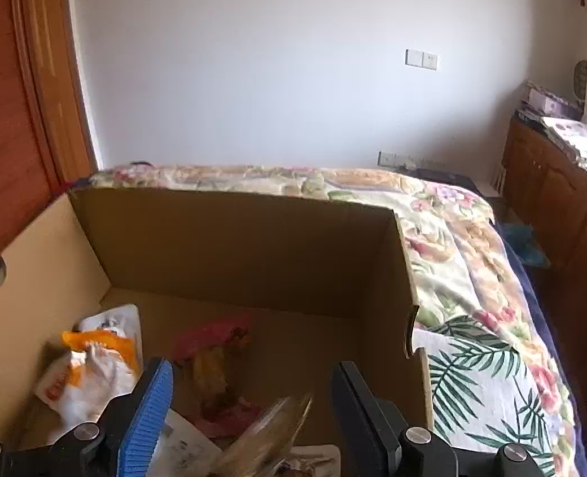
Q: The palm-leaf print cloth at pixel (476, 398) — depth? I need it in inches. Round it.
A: 10 inches
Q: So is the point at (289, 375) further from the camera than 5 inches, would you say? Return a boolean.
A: true
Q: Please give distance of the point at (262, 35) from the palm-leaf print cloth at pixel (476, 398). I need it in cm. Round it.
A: 183 centimeters
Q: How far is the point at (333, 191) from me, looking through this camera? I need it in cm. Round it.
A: 112 centimeters
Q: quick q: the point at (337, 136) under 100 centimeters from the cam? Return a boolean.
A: false
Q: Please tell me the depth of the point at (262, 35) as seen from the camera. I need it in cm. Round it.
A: 160 centimeters
